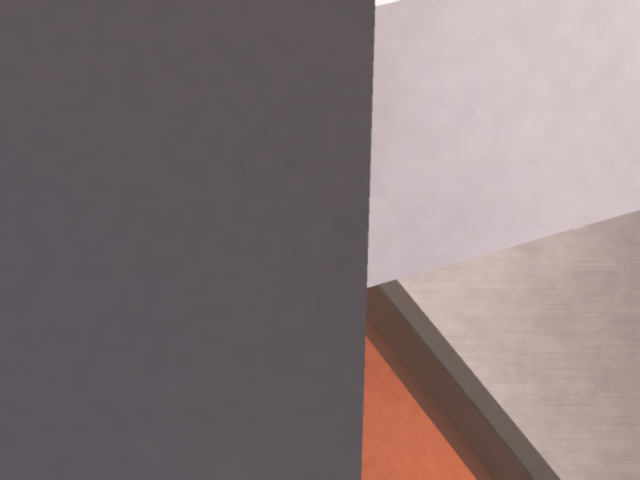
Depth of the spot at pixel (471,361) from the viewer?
1.236 m
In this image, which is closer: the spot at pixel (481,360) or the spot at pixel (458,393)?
The spot at pixel (458,393)
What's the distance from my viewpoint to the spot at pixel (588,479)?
1.152 m
